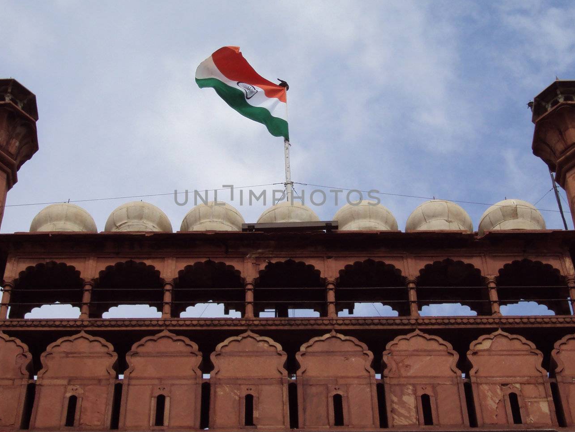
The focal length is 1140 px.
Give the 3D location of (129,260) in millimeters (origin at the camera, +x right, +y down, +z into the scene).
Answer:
(-2492, 694, 18006)

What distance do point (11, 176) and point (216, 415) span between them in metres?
6.33

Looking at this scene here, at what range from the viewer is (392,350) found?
16.8m

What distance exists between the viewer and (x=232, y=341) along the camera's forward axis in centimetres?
1686

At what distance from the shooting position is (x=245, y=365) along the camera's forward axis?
653 inches

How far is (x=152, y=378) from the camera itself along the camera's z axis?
16432mm

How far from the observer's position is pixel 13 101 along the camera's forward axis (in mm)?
20121

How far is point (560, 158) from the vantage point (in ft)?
65.3

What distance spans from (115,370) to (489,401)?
5384 mm

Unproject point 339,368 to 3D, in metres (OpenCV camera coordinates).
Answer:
(0.76, 2.19, 16.60)

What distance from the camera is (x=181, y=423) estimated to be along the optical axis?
15.9 metres

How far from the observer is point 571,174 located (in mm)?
19651

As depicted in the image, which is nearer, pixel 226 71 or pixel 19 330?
pixel 19 330

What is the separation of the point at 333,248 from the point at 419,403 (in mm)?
3076

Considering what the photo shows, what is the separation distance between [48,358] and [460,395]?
5.94 metres

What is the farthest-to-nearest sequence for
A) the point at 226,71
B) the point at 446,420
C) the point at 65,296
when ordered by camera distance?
the point at 226,71 > the point at 65,296 > the point at 446,420

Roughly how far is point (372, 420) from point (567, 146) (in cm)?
671

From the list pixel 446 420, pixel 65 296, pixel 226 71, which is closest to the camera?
pixel 446 420

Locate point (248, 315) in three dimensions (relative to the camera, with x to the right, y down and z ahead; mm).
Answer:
(-588, 1502, 17306)

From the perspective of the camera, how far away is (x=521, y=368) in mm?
16672

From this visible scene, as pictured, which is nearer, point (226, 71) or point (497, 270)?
point (497, 270)

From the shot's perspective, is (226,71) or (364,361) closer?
(364,361)

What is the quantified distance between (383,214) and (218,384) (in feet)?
15.2
